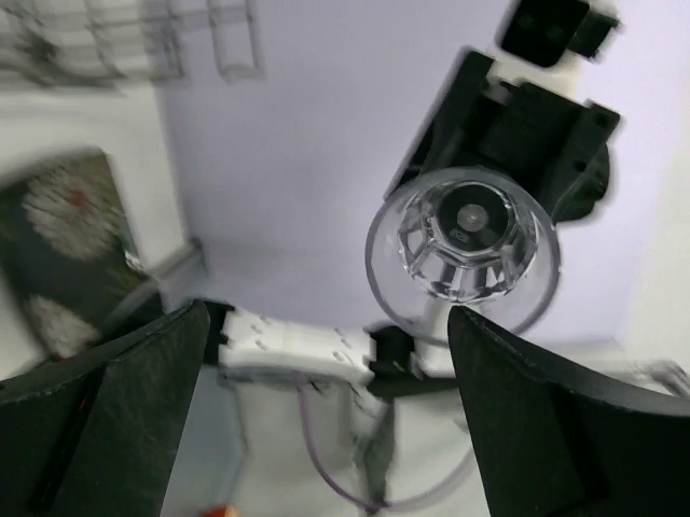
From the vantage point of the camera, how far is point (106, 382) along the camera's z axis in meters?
0.09

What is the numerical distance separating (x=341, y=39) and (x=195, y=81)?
10.33 inches

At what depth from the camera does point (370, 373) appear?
0.54m

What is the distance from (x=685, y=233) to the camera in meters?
0.77

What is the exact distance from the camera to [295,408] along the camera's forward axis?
1044 millimetres

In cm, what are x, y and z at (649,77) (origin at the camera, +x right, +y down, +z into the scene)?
(49.0, -29.5, 66.8)

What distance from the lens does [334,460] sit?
108.3 centimetres

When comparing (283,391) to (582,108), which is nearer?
(582,108)

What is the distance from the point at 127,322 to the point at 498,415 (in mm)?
554

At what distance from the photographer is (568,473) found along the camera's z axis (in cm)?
7.0

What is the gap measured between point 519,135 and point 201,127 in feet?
2.12

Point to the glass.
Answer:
[464,248]

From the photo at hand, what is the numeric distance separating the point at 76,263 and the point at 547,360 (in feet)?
1.68

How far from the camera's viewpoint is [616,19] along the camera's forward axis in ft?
0.77

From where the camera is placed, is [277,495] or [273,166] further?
[277,495]

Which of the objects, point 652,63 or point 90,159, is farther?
point 652,63

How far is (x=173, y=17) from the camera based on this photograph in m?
0.70

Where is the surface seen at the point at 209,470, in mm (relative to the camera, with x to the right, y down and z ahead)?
(-260, 407, 815)
